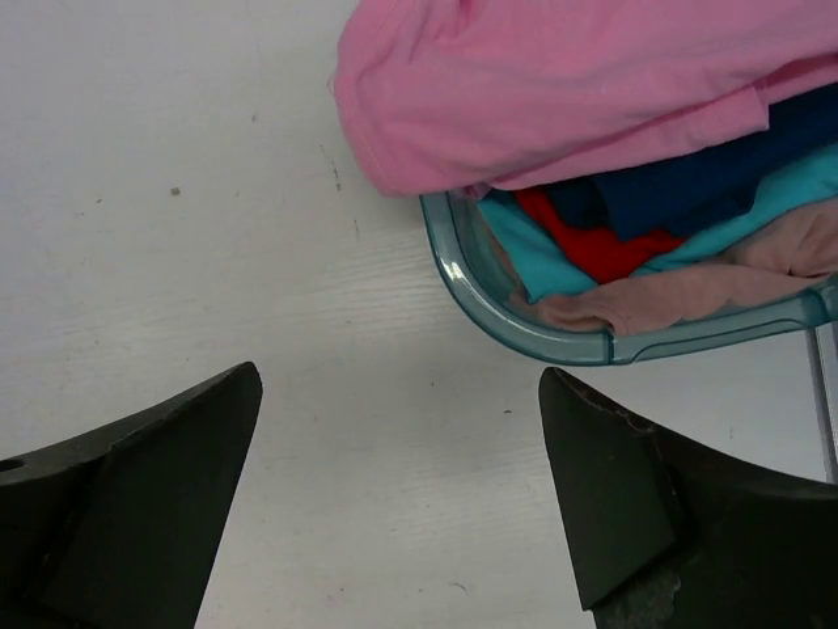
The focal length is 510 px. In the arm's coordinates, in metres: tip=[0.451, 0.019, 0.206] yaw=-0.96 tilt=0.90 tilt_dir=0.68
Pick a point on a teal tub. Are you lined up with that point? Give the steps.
Teal tub: pixel (589, 346)
Going straight down, the gripper lands at: (437, 349)
Error right in the image ~ 0.079 m
Error up in the image ~ 0.005 m
Image right, in the arm's axes = (cos(yaw), sin(yaw)) = (cos(-0.96), sin(-0.96)) = (0.574, -0.819)
Image up, in the arm's axes = (-sin(yaw), cos(yaw)) = (0.819, 0.574)
Move = error right * image right + error up * image up = 0.079 * (0.574, -0.819) + 0.005 * (0.819, 0.574) = (0.049, -0.062) m
New position = tip + move = (0.451, 0.019) + (0.049, -0.062) = (0.500, -0.043) m
Distance to move = sqrt(0.049**2 + (-0.062)**2) = 0.079 m
Lined up (within 0.02 m)? 0.079 >= 0.02, so no
